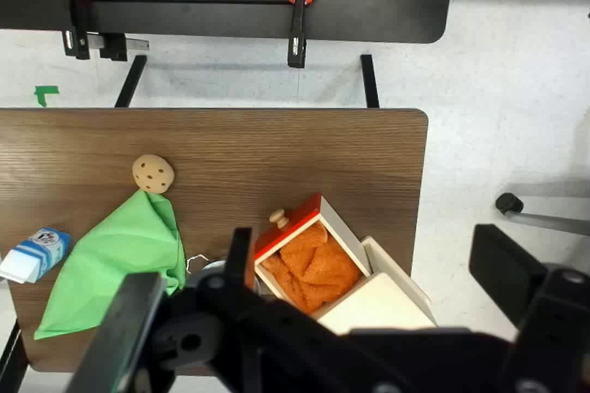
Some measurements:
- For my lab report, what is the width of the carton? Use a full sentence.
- From the image, the width of the carton is estimated at 2.0 inches.
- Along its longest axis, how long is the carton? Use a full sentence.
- A ruler laid along the carton would read about 3.7 inches.
